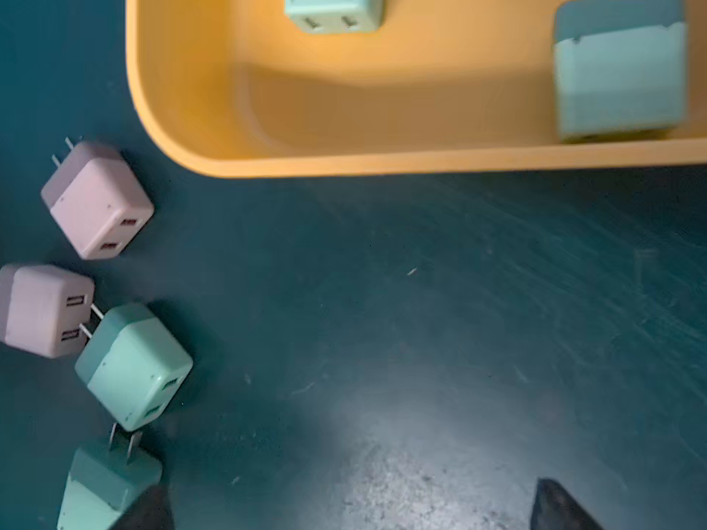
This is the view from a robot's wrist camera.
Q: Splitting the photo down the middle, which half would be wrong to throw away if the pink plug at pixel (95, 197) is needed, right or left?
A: Left
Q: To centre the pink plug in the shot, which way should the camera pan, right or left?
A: Left
